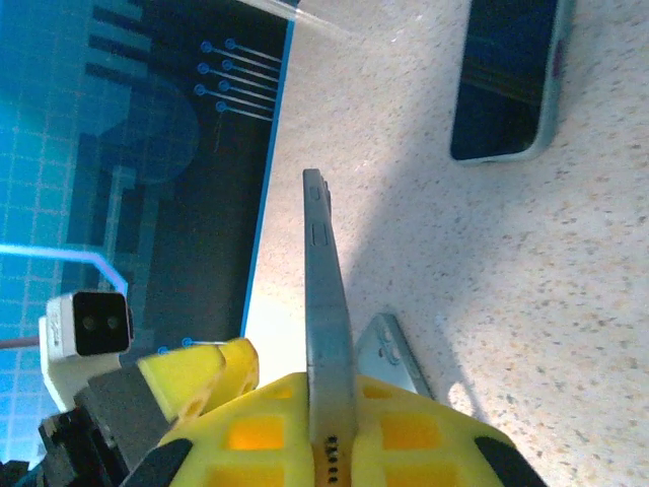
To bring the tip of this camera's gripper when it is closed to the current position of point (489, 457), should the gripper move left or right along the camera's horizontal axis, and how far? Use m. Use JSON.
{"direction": "right", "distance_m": 0.023}

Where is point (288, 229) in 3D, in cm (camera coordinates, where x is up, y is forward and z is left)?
(2.5, 57.2, 5.4)

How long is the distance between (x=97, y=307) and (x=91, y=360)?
0.107 ft

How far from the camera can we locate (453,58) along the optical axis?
0.300 meters

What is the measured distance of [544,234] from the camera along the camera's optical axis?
0.216 meters

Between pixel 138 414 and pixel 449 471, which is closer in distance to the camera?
pixel 449 471

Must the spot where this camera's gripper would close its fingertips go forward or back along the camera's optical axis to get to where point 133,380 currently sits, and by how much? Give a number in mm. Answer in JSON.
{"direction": "forward", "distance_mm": 104}

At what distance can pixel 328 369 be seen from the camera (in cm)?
6.8

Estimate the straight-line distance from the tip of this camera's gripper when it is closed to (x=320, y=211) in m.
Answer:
0.053

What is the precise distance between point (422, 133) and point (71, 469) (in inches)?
12.39

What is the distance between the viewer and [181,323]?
2.387 feet

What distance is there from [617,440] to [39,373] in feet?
2.436

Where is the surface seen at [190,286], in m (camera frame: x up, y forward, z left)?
(-0.072, 0.727, 0.249)

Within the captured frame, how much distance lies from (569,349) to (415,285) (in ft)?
0.412

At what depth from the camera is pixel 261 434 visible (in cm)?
7.2

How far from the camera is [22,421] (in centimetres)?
61.3

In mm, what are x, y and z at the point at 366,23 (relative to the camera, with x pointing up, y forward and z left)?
(248, 437, -45)

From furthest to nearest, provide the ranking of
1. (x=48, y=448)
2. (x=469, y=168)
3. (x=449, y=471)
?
(x=469, y=168), (x=48, y=448), (x=449, y=471)

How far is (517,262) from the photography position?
0.229 m

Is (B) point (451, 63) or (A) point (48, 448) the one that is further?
(B) point (451, 63)

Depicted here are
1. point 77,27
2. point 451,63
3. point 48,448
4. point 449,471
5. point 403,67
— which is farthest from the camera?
point 77,27

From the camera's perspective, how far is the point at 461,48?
29.4cm

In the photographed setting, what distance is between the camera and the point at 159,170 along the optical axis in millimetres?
681

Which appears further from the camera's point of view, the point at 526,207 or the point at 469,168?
the point at 469,168

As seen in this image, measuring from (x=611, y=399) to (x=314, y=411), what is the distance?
0.576 ft

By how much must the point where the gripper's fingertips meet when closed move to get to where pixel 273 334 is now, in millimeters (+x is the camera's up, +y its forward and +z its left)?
(-91, 481, 77)

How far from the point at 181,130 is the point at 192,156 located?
48mm
